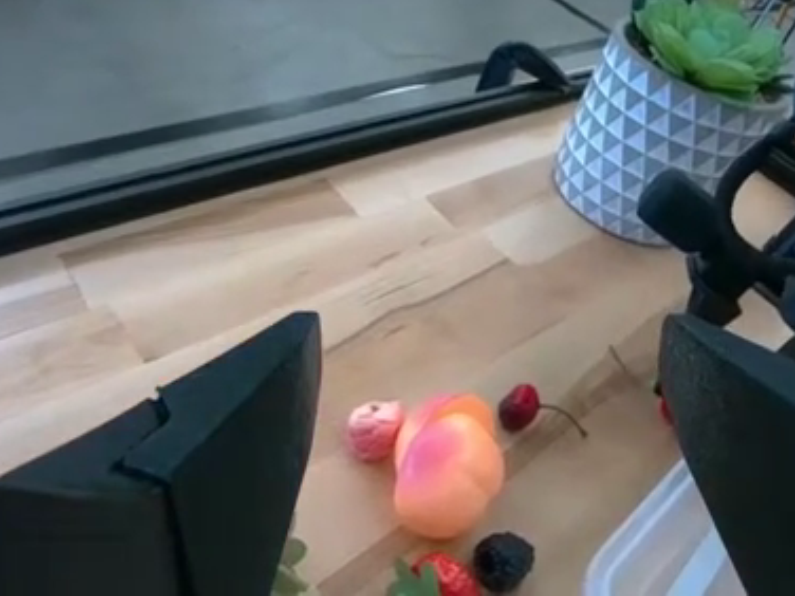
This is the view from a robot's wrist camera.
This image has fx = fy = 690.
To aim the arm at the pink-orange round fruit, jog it 0.002 meters left and 0.149 meters down.
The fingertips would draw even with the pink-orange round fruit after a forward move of 0.151 meters.
